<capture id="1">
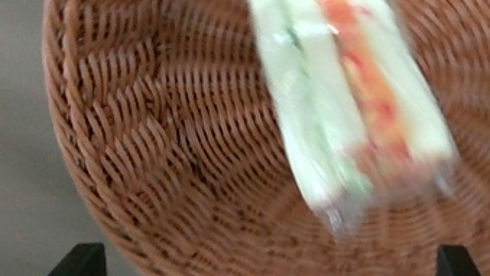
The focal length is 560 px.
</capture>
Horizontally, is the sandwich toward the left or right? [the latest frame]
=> Right
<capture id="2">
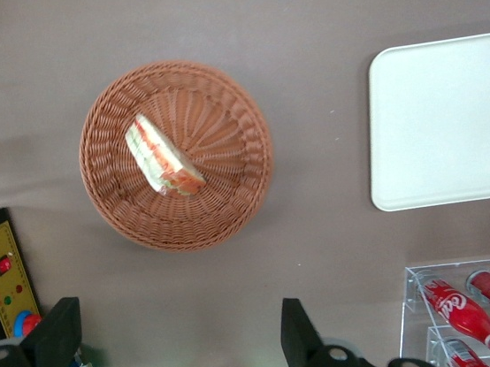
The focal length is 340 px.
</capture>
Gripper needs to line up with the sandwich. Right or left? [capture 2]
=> Left
